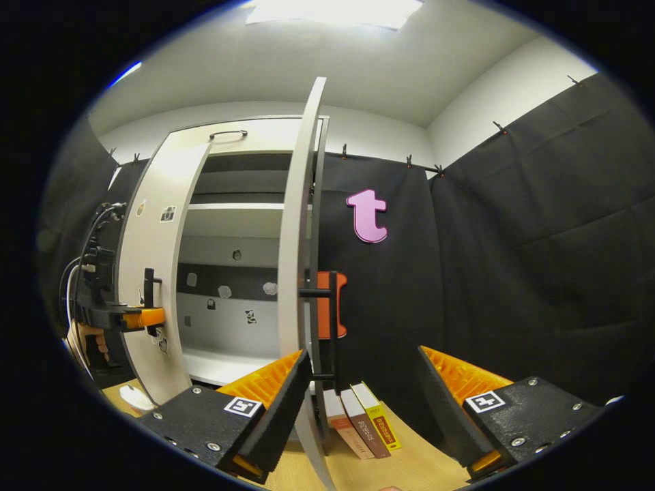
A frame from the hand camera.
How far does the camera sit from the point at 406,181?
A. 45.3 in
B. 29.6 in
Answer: A
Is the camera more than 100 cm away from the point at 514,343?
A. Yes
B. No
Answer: B
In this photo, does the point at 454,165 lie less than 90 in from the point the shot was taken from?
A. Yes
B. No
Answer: A
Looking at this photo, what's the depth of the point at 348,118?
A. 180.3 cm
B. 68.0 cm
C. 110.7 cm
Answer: A
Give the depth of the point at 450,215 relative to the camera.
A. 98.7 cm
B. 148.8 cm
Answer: A
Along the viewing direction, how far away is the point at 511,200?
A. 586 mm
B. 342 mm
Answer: A
